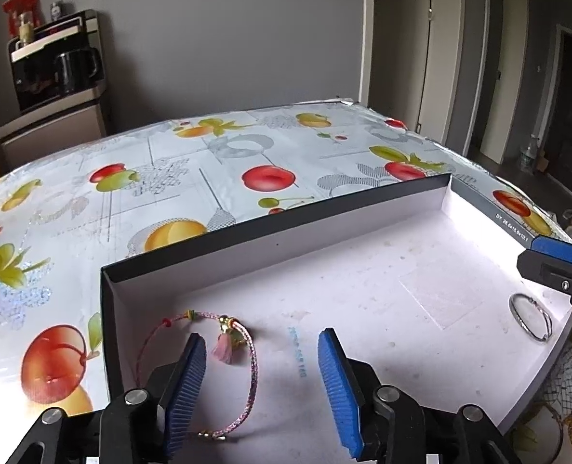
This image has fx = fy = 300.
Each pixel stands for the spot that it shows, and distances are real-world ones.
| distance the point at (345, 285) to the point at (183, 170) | 23.3 centimetres |
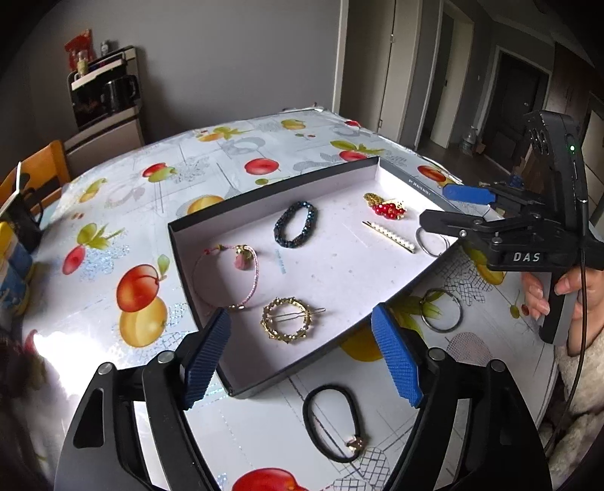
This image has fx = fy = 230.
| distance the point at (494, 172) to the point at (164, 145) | 364.3 centimetres |
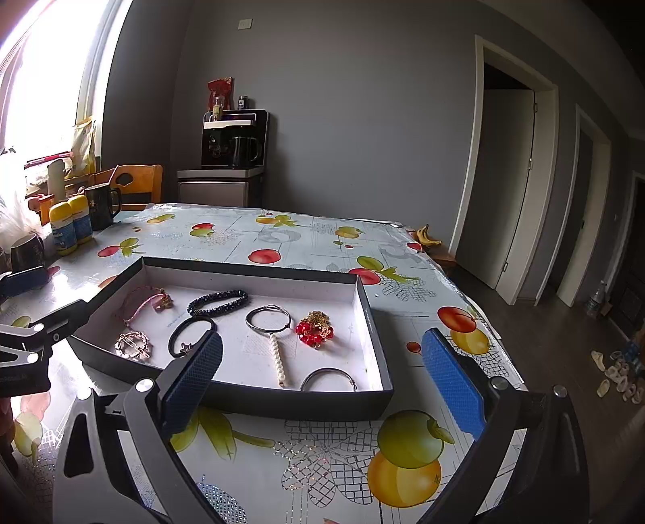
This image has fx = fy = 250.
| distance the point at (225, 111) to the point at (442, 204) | 144.0 centimetres |
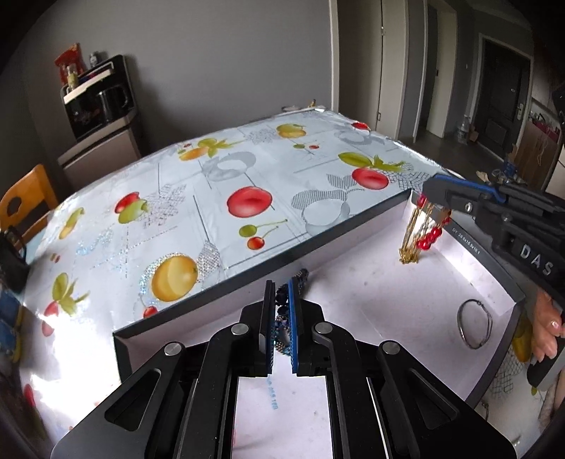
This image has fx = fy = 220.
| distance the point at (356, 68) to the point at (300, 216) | 217.2 centimetres |
